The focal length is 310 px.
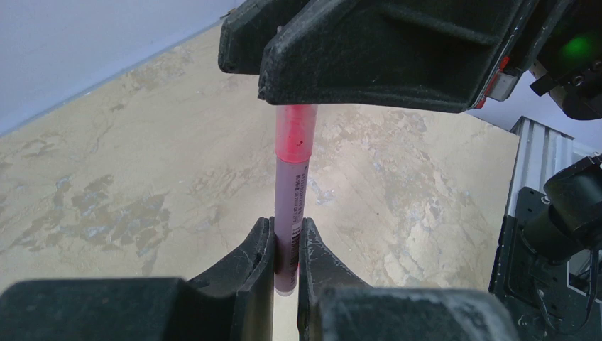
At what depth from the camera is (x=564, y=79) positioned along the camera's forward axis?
0.581ft

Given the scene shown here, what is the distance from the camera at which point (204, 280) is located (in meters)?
0.074

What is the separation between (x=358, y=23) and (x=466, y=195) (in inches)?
19.10

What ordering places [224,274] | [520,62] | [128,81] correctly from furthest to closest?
[128,81] → [520,62] → [224,274]

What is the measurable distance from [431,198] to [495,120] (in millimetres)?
312

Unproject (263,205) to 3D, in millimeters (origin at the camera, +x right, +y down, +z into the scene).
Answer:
(-59, 45, 433)

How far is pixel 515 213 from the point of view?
18.42 inches

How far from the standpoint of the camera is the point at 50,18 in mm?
469

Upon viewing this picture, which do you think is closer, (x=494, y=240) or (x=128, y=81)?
(x=494, y=240)

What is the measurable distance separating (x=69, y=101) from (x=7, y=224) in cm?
24.0

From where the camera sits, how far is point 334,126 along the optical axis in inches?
21.64

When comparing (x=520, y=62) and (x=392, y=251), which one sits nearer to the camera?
(x=520, y=62)

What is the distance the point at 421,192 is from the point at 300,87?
45.1 centimetres

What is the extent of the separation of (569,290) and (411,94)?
46.5 centimetres

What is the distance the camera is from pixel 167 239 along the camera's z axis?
386 millimetres

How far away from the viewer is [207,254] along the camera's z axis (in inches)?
14.93

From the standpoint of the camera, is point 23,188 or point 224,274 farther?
point 23,188

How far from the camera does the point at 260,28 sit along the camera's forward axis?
7.6 cm

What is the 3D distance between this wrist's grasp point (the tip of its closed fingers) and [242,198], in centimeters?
29.9

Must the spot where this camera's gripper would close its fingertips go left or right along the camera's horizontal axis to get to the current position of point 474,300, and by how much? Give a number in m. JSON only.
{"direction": "right", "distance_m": 0.026}

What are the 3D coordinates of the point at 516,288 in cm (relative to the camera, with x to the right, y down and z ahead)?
(27.0, 14.6, 38.6)

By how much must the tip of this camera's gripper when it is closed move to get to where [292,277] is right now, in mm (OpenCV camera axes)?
(2, 20, -20)

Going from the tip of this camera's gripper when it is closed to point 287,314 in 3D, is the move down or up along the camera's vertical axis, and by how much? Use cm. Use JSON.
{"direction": "down", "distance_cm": 13.6}

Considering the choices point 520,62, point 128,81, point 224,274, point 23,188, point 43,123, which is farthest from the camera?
point 128,81

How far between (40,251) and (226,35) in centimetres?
42.9

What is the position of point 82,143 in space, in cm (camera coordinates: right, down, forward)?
(-34.1, -4.6, 46.4)

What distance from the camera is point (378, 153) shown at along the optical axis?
0.521 meters
